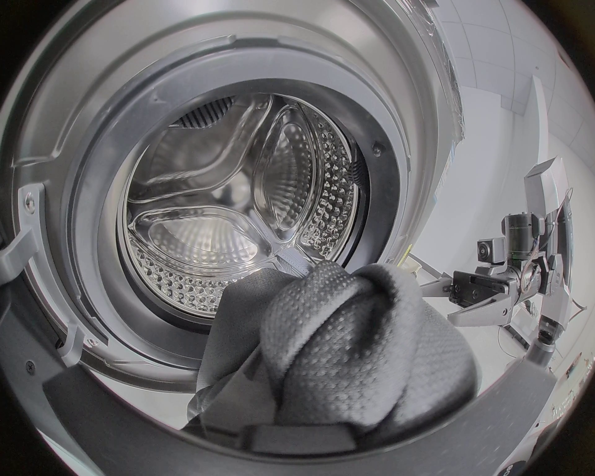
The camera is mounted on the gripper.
(1) how far is the spot at (398, 246) from the steel drum located at (235, 211) in real life
(in millimeters)
Solution: about 353 millimetres
(2) hey which is further back, the spot at (423, 178) or the steel drum located at (235, 211)
Solution: the steel drum located at (235, 211)
(3) Given 600 millimetres, is the spot at (398, 246) nearer the camera than that? Reply YES or NO.
Solution: YES
(4) Estimate how far from the lens the spot at (359, 140) is. (in millimeters)
Solution: about 134 millimetres
(5) the camera and the spot at (222, 236) more than 200 millimetres apart? Reply YES or NO.
Solution: YES
(6) is the spot at (199, 343) closer than 260 millimetres to the camera
Reply YES or NO.
Solution: YES
(7) Estimate depth: the spot at (271, 206). (in millimeters)
Solution: about 419 millimetres
